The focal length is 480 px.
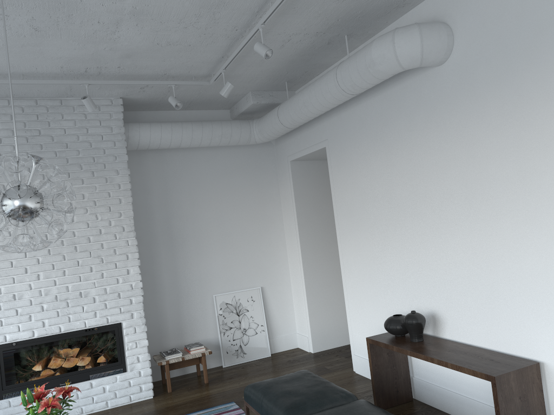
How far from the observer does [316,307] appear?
6090 mm

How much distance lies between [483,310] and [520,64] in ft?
5.52

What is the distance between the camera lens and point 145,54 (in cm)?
405

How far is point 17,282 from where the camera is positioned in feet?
15.2

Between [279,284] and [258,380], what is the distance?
56.4 inches

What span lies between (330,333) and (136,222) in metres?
2.80

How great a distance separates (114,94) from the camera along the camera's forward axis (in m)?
5.06

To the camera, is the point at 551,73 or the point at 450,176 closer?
the point at 551,73

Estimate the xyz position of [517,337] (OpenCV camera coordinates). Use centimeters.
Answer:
(159, 86, 317)

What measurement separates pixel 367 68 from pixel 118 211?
9.69ft

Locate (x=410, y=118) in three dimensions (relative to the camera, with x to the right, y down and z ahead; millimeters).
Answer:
(1095, -732, 3922)

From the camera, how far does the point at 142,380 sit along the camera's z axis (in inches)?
198

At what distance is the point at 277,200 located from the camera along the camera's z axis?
6437 millimetres

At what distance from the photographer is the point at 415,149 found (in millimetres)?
3912

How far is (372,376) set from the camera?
404 centimetres

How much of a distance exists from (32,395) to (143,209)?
3.34 m

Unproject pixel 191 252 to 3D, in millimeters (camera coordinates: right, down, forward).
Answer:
(-1059, 551, 5924)

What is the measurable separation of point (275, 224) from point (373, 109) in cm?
247

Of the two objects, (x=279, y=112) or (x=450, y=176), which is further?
(x=279, y=112)

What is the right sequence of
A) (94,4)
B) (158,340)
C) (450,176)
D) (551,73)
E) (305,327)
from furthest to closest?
(305,327) → (158,340) → (450,176) → (94,4) → (551,73)

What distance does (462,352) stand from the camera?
3.36 metres

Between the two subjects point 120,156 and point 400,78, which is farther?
point 120,156

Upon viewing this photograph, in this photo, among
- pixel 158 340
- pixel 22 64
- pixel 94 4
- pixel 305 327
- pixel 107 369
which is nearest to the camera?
pixel 94 4
